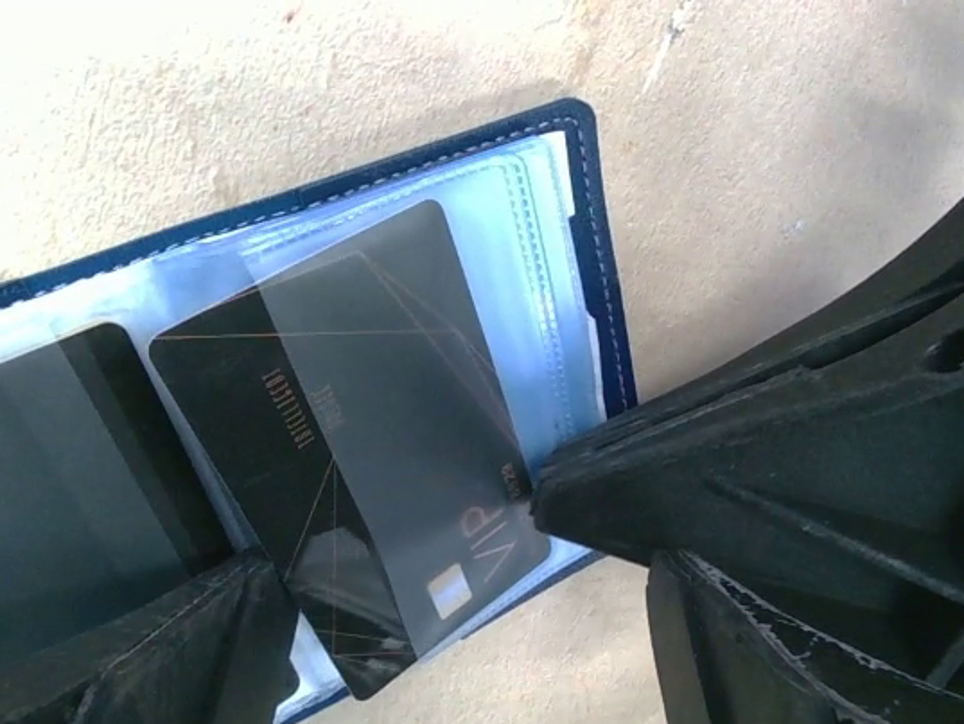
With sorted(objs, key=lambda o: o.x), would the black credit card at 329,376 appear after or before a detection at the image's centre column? before
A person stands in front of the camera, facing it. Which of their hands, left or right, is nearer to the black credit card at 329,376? right
